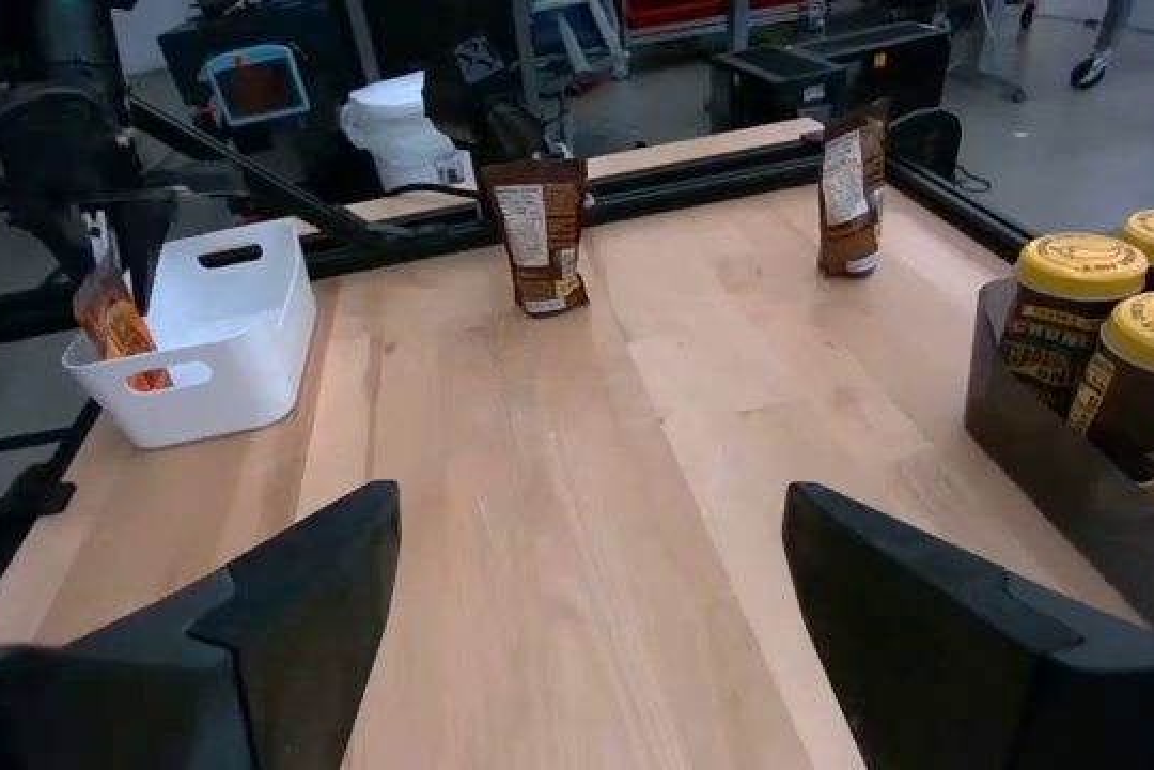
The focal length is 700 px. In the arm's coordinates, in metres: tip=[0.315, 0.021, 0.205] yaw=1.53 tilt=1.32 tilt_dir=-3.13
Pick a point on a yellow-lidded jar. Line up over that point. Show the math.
Yellow-lidded jar: at (1082, 270)
Spot straight below the gripper: below the image
Offset right in the image ≈ 0.223 m
Offset up in the image ≈ 0.206 m
Image right, in the arm's axes = (cos(yaw), sin(yaw)) = (cos(1.53), sin(1.53)) = (0.041, 0.999)
Image up, in the arm's axes = (-sin(yaw), cos(yaw)) = (-0.999, 0.041)
Move = offset right × image right + offset up × image up = 0.223 × (0.041, 0.999) + 0.206 × (-0.999, 0.041) = (-0.197, 0.231) m
Target = tip + move = (0.315, 0.021) + (-0.197, 0.231) = (0.118, 0.252) m
Length of the move = √((-0.197)² + 0.231²) = 0.304 m
Lined up already (within 0.02 m)? 0.304 ≥ 0.02, so no
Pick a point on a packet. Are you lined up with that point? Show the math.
Packet: at (535, 189)
Spot straight below the gripper: below the image
Offset right in the image ≈ -0.025 m
Offset up in the image ≈ 0.415 m
Image right, in the arm's axes = (cos(yaw), sin(yaw)) = (cos(1.53), sin(1.53)) = (0.041, 0.999)
Image up, in the arm's axes = (-sin(yaw), cos(yaw)) = (-0.999, 0.041)
Move = offset right × image right + offset up × image up = -0.025 × (0.041, 0.999) + 0.415 × (-0.999, 0.041) = (-0.416, -0.008) m
Target = tip + move = (0.315, 0.021) + (-0.416, -0.008) = (-0.101, 0.013) m
Length of the move = √((-0.416)² + (-0.008)²) = 0.416 m
Lined up (within 0.02 m)? 0.416 ≥ 0.02, so no
